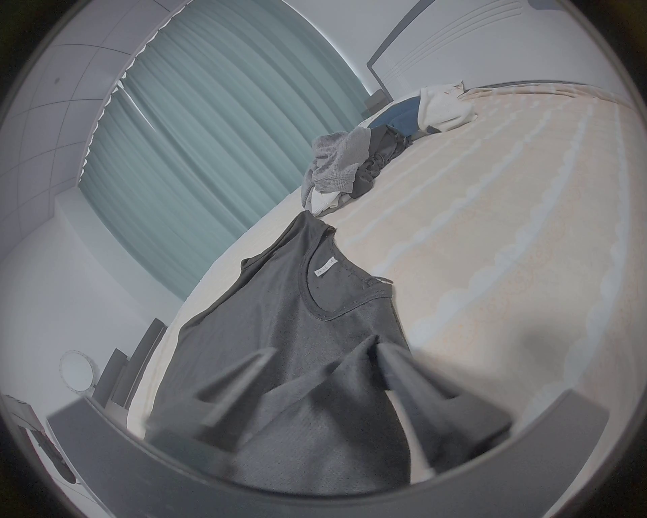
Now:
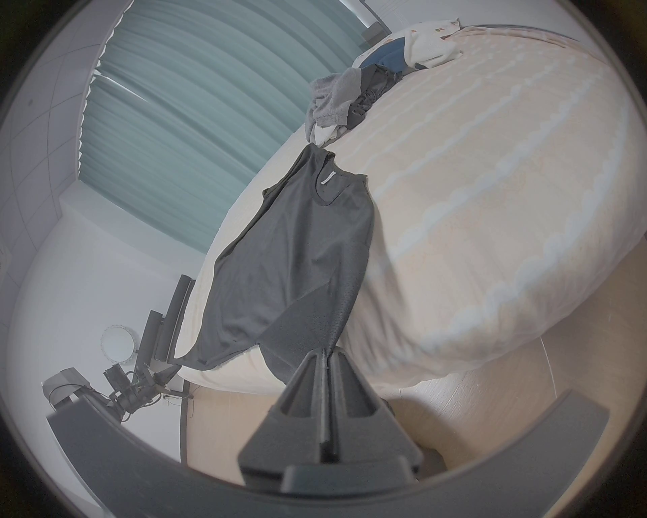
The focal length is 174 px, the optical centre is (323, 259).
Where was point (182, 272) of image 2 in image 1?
[156, 315]
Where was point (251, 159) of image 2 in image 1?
[245, 213]
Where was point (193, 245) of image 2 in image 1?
[173, 289]
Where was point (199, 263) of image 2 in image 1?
[174, 312]
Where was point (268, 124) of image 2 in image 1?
[266, 182]
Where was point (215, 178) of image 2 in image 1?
[206, 226]
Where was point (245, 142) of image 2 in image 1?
[241, 196]
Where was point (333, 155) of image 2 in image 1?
[332, 231]
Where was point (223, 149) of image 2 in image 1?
[219, 199]
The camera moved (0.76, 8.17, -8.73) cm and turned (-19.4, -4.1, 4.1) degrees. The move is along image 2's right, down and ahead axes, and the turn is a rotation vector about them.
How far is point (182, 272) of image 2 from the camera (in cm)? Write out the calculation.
Match in image 1: (156, 315)
Lens distortion: too large to triangulate
Depth ≈ 209.2 cm
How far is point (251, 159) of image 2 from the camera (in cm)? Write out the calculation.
Match in image 1: (245, 213)
Lens distortion: too large to triangulate
Depth ≈ 150.2 cm
